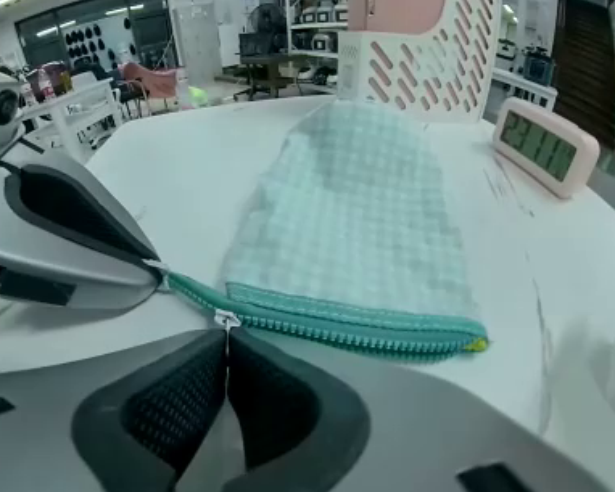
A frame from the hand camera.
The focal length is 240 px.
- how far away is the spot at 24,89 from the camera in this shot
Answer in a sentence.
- It's roughly 23 inches from the lens.
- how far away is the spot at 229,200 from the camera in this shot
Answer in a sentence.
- It's roughly 8 inches from the lens.
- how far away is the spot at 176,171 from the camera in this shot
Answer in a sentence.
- It's roughly 9 inches from the lens.
